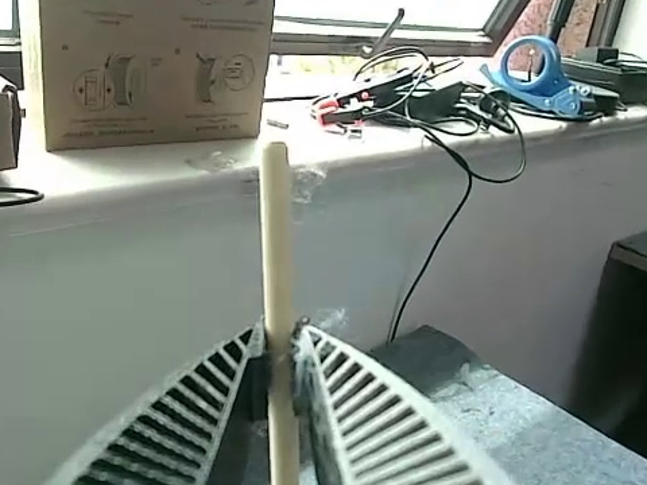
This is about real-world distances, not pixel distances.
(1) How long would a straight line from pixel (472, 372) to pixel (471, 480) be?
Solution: The direct distance between pixel (472, 372) and pixel (471, 480) works out to 65.0 cm.
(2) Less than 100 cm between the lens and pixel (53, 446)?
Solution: Yes
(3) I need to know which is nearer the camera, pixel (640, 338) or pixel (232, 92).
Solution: Of pixel (640, 338) and pixel (232, 92), the camera is closer to pixel (232, 92).
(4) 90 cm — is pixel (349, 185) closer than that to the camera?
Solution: Yes
